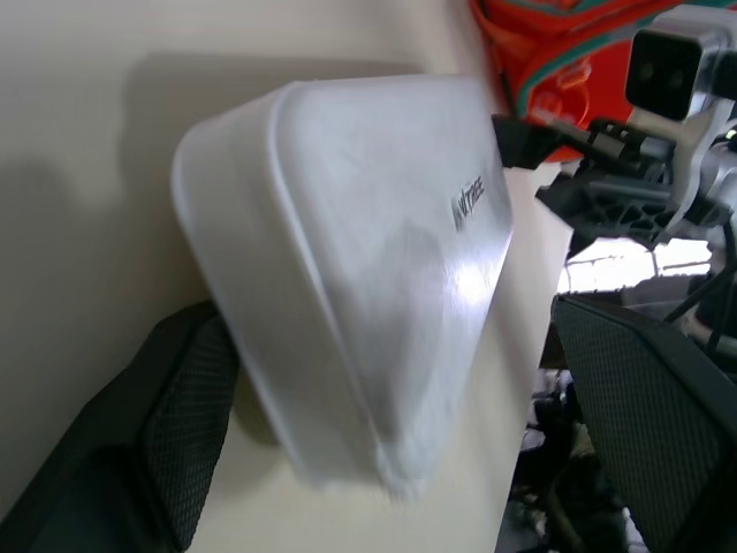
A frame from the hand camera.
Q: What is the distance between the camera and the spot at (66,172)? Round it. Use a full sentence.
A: Seen from the camera, the spot at (66,172) lies at a depth of 7 cm.
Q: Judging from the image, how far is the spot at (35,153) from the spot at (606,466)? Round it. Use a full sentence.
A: A straight line from the spot at (35,153) to the spot at (606,466) would be 11 cm long.
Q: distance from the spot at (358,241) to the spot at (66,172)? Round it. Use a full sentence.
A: Going straight from the spot at (358,241) to the spot at (66,172) covers 5 cm.
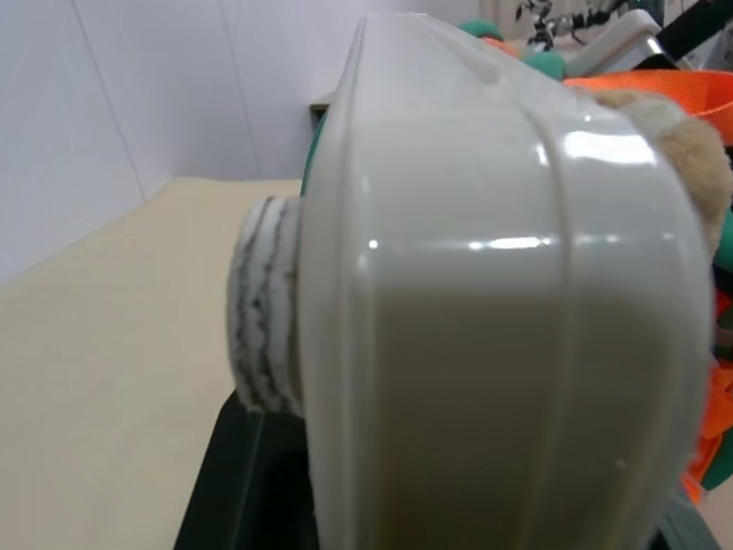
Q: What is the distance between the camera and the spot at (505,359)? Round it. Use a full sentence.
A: Seen from the camera, the spot at (505,359) lies at a depth of 6 cm.
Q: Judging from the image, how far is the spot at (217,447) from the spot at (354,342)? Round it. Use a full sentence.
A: A straight line from the spot at (217,447) to the spot at (354,342) would be 3 cm long.
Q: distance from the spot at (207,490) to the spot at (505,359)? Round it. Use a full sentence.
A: Going straight from the spot at (207,490) to the spot at (505,359) covers 4 cm.
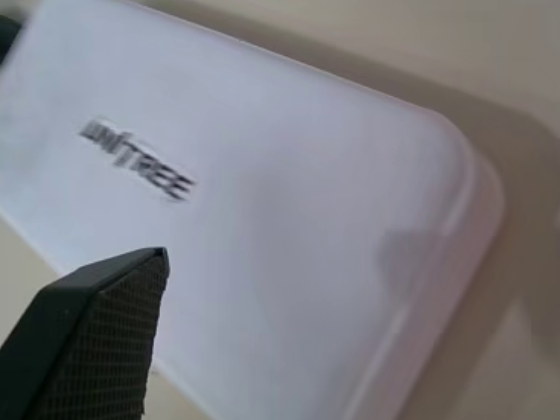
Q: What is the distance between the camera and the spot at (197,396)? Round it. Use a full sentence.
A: Seen from the camera, the spot at (197,396) lies at a depth of 14 cm.
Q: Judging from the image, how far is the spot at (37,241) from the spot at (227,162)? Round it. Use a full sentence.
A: A straight line from the spot at (37,241) to the spot at (227,162) would be 8 cm long.
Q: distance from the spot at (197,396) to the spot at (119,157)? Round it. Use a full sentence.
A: Going straight from the spot at (197,396) to the spot at (119,157) covers 8 cm.
